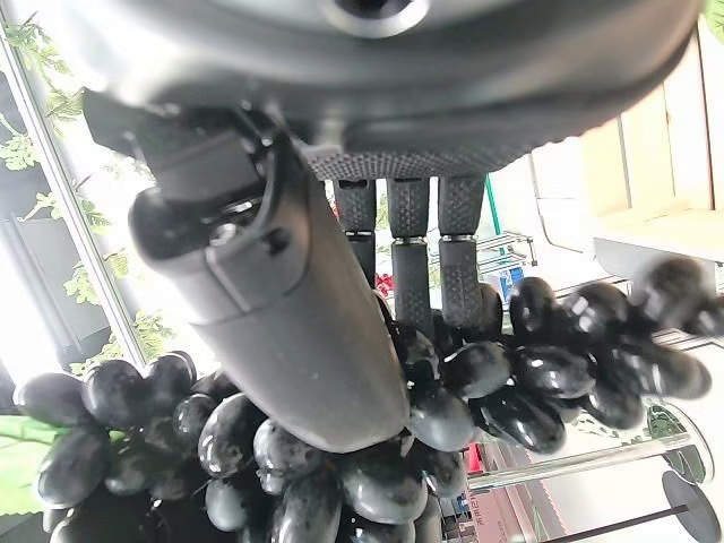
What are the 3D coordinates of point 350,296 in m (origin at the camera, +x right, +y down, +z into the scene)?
(-0.001, 0.003, 0.066)

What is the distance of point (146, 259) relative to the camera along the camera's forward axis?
0.169 ft

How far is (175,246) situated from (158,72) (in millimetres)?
23

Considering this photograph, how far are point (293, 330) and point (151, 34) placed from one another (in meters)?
0.044

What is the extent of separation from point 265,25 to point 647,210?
60.5cm

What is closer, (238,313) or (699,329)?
(238,313)

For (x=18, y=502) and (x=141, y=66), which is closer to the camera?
(x=141, y=66)

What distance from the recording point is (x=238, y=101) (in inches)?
1.79

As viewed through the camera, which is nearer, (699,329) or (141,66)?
(141,66)

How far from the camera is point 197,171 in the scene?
0.050 m

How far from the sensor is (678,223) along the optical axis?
415mm

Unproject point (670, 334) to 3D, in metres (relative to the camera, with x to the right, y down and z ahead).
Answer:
(0.108, 0.019, 0.115)

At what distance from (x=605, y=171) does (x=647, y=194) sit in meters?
0.068

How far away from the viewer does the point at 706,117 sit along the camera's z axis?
1.293 ft

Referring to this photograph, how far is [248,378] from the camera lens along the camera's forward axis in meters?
0.066

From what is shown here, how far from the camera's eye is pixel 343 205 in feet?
0.446

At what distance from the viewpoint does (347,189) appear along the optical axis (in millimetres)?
129

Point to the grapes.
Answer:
[453, 420]
